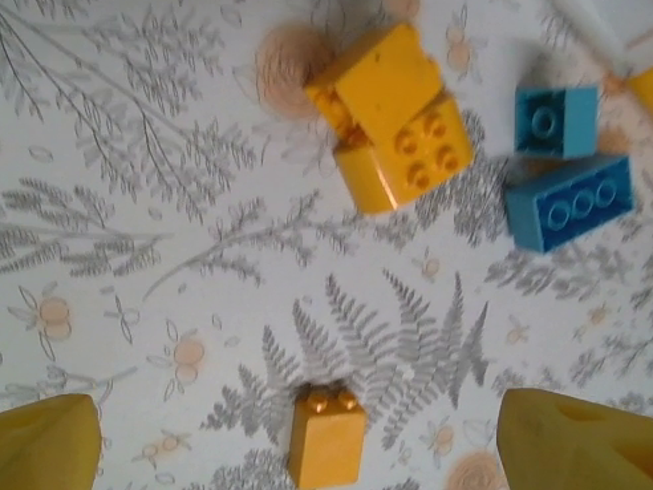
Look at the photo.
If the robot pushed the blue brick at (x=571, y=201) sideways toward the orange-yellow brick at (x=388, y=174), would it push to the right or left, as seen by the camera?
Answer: Left
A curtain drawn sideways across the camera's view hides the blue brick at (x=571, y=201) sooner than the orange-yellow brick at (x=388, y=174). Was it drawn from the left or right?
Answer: Right
